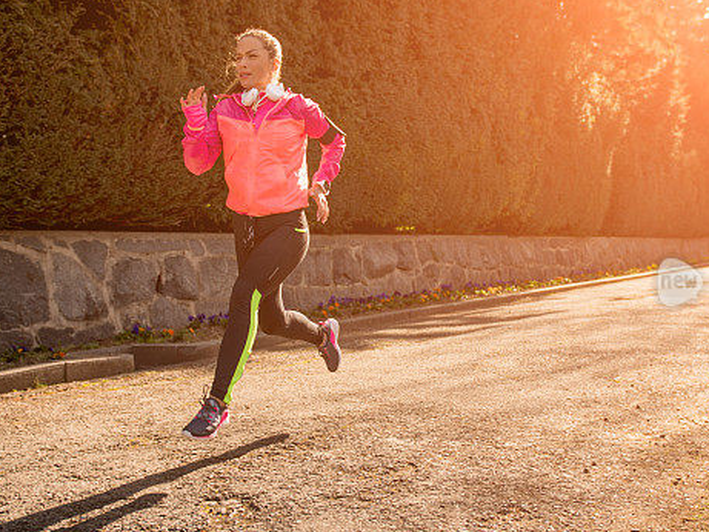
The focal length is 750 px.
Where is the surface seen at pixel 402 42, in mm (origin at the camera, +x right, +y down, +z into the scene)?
(768, -3566, 12095)

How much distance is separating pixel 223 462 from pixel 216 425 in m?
0.26

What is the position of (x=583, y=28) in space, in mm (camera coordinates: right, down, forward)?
(5455, -5643, 17862)

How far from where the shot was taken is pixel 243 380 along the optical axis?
242 inches

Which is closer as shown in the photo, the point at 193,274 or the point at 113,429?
the point at 113,429

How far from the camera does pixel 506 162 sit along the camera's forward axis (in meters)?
15.1

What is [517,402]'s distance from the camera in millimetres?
5138

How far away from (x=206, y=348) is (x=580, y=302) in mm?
6969

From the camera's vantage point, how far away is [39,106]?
22.5 ft

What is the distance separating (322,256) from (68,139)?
4130mm

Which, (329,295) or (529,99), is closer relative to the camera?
(329,295)

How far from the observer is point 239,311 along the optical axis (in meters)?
4.29

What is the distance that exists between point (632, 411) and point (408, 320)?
562 centimetres

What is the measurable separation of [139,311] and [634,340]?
202 inches

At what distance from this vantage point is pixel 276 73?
447 centimetres

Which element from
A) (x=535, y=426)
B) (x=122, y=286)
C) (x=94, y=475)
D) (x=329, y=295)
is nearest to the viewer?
(x=94, y=475)

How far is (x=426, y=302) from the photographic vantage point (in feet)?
38.4

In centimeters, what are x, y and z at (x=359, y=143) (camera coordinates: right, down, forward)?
(7, -178, 1106)

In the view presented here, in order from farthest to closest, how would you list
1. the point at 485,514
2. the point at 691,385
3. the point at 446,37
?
1. the point at 446,37
2. the point at 691,385
3. the point at 485,514

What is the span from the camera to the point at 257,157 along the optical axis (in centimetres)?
430

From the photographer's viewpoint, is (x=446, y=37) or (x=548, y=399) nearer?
(x=548, y=399)

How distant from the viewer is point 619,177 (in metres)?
21.3

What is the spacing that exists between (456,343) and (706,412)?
3276 millimetres
